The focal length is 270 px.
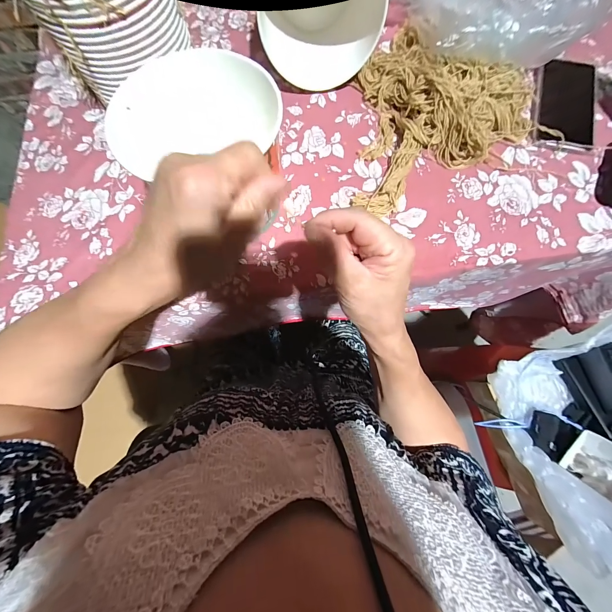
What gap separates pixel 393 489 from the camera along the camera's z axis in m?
0.195

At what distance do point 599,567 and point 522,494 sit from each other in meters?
0.146

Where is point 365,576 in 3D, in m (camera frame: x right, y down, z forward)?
(0.031, 0.143, 0.144)

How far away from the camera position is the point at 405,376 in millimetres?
256

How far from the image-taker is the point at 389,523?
0.170 metres

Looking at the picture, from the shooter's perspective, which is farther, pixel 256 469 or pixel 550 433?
pixel 550 433

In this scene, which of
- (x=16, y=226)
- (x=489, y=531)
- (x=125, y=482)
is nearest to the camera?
(x=125, y=482)

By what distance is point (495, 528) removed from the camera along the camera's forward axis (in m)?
0.207

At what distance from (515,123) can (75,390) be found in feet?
2.031

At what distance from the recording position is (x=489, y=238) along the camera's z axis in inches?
14.09

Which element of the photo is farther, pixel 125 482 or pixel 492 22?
pixel 492 22

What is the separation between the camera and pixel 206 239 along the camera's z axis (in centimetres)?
15.8

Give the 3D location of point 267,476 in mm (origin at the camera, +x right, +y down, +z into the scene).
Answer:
(-25, 112, 178)

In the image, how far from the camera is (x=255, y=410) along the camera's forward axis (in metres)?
0.255

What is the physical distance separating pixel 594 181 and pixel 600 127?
10.2 cm

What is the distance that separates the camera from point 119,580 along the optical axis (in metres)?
0.124

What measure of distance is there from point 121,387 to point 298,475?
625 mm

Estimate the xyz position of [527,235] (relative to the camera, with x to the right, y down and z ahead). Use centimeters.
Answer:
(29.2, -9.3, 35.9)

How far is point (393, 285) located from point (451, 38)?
1.207ft

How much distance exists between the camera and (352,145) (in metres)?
0.408

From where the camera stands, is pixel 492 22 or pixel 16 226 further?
pixel 16 226

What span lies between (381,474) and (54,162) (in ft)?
1.957

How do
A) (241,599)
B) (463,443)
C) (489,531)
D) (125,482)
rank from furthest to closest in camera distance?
1. (463,443)
2. (489,531)
3. (125,482)
4. (241,599)
